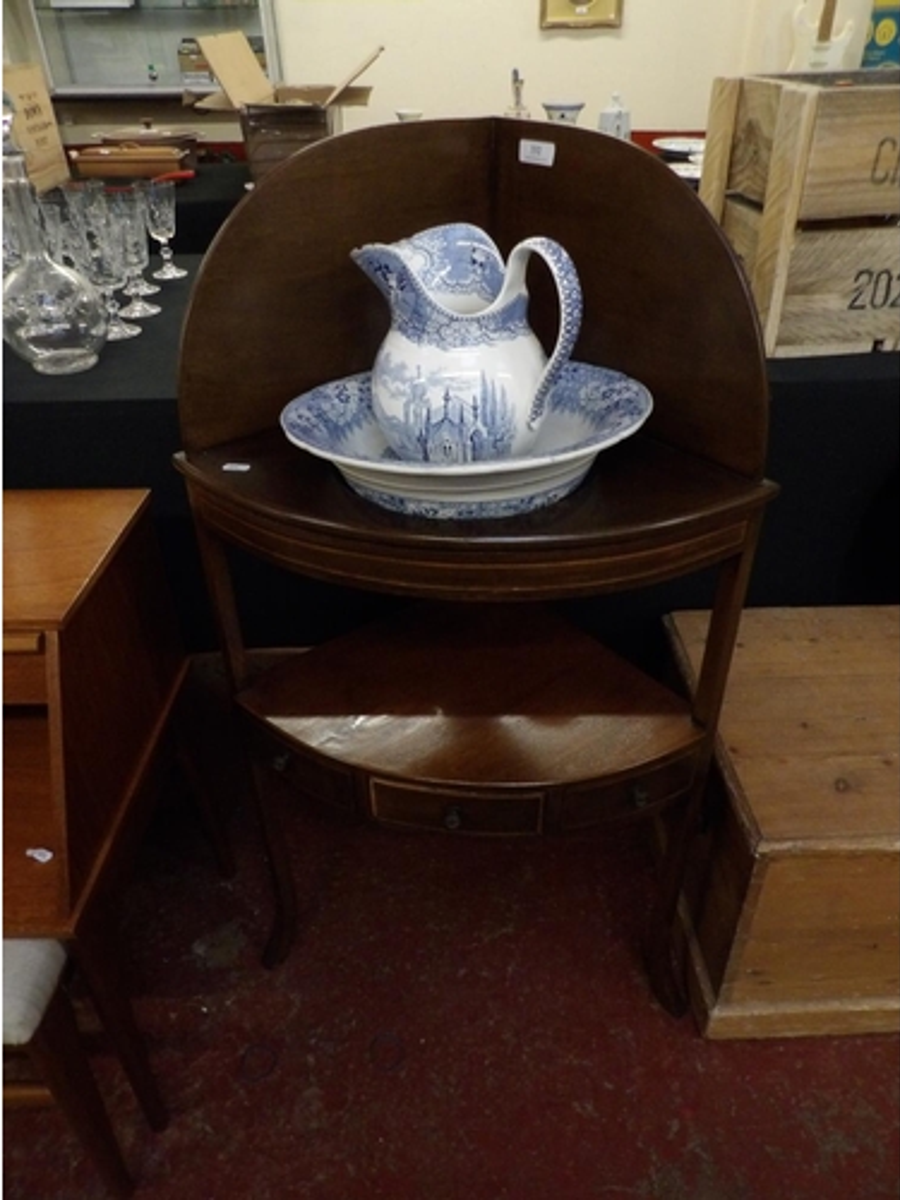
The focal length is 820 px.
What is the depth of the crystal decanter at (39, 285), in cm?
104.2
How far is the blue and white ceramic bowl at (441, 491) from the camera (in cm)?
69.6
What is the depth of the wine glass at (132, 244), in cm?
125.9
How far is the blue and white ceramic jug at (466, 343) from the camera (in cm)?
66.0
